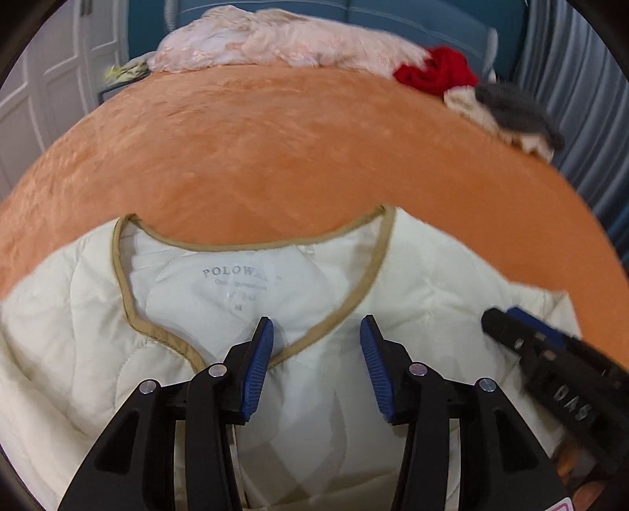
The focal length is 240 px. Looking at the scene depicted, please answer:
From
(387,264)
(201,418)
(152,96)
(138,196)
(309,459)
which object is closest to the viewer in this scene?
(201,418)

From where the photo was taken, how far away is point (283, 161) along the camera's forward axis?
0.642 feet

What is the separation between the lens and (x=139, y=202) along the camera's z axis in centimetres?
14.9

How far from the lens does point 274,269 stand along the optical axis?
0.128 m

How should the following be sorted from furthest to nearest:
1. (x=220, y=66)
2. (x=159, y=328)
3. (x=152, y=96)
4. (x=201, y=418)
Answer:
(x=220, y=66) > (x=152, y=96) > (x=159, y=328) > (x=201, y=418)

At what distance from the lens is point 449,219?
0.178 m

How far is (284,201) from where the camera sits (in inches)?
6.45

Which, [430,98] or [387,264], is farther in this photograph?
[430,98]

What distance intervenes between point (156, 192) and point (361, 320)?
17.6 centimetres

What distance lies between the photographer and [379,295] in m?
0.124

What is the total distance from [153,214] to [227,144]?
11.0cm

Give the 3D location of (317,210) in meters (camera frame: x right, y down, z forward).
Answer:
(0.001, -0.037, 0.162)

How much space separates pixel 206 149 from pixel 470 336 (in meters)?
0.261

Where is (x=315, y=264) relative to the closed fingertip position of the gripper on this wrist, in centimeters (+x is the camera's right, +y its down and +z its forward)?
(0.0, -3.5, 0.3)

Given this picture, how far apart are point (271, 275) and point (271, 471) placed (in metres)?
0.096

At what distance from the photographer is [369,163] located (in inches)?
8.34

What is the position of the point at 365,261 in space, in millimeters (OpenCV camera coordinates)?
(28, -2, 137)

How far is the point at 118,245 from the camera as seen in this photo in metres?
0.121

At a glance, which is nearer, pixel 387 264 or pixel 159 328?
pixel 159 328

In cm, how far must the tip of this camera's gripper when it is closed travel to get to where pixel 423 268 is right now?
7.2

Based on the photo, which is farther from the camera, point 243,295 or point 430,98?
point 430,98

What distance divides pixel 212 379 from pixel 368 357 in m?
0.062

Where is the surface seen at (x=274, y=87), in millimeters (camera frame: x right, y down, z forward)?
(-78, -339, 371)

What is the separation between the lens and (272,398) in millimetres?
91

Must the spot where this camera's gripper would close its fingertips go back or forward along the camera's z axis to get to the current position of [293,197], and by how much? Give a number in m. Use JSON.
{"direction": "forward", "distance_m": 0.037}

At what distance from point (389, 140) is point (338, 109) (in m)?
0.112

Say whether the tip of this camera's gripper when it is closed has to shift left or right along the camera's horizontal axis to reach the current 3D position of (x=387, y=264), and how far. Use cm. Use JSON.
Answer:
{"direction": "right", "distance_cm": 4.0}
